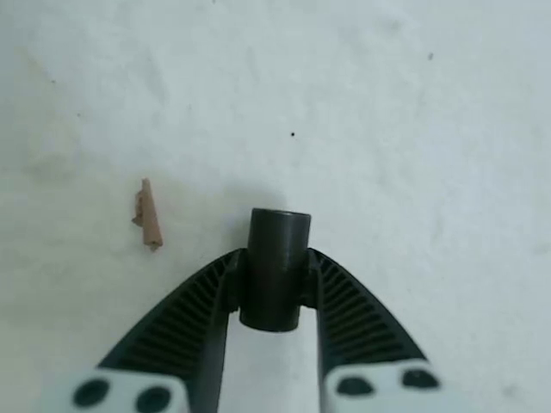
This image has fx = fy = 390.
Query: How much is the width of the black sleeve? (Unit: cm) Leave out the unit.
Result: 1.8
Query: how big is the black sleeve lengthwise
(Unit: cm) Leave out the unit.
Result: 3.6
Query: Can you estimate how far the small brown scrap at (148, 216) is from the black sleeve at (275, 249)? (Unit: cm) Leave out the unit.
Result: 4.2
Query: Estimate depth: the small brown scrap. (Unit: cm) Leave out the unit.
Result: 12.1
